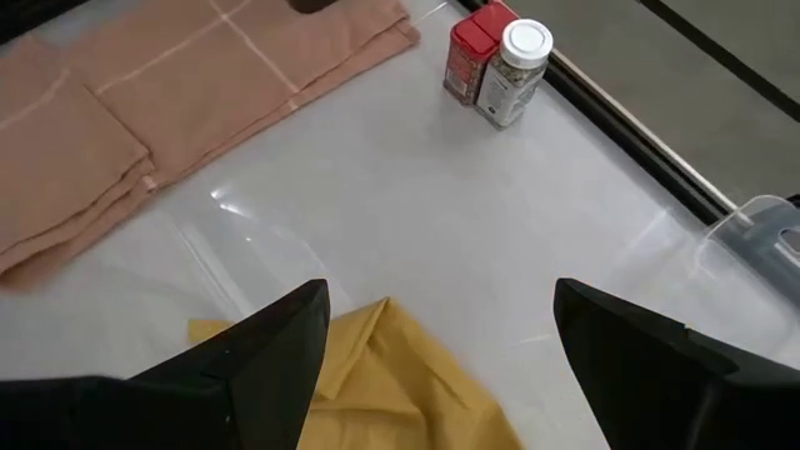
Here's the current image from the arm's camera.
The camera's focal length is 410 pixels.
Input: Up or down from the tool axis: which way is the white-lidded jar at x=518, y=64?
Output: For pointing at the white-lidded jar at x=518, y=64, the required vertical shift in gripper coordinates is up.
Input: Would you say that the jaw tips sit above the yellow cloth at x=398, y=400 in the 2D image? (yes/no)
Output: Yes.
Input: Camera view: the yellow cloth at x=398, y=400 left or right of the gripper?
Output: Aligning the TCP with the yellow cloth at x=398, y=400 requires a shift to the left.
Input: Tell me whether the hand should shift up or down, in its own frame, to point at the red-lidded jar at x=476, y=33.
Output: For pointing at the red-lidded jar at x=476, y=33, the required vertical shift in gripper coordinates is up.
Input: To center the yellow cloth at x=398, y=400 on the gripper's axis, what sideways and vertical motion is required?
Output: To center the yellow cloth at x=398, y=400 on the tool axis, the gripper moves 1.9 cm left and 20.3 cm down.
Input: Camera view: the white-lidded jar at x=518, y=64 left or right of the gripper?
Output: Aligning the TCP with the white-lidded jar at x=518, y=64 requires a shift to the right.
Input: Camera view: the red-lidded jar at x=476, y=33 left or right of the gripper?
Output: Aligning the TCP with the red-lidded jar at x=476, y=33 requires a shift to the right.
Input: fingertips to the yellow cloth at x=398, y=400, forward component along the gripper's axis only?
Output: Counting only the direction the gripper points, the yellow cloth at x=398, y=400 is ahead of the jaw tips by 17.4 cm.
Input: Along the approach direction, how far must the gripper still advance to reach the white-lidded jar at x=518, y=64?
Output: Measured along the approach axis, the fingertips are short of the white-lidded jar at x=518, y=64 by 28.8 cm.
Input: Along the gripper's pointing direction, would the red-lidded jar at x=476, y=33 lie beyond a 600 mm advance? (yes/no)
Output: no
